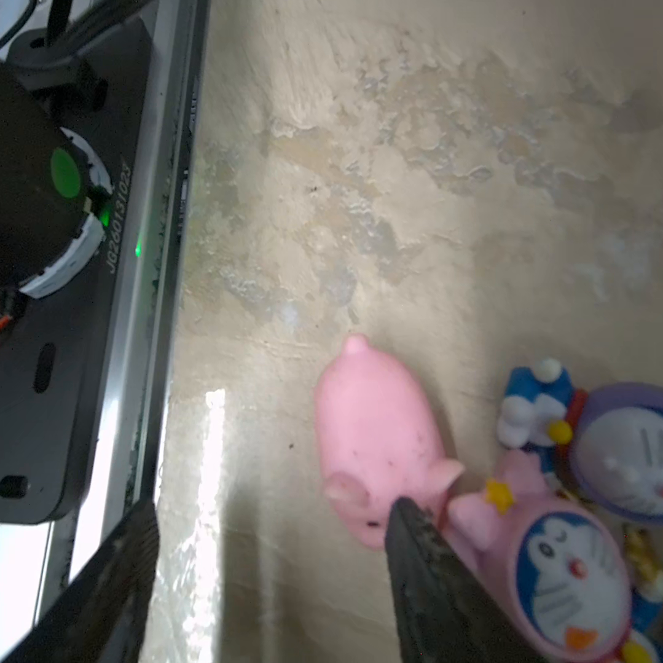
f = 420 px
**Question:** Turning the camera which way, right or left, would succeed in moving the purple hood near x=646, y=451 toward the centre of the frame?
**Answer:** right

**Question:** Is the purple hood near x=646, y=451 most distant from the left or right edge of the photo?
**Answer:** left

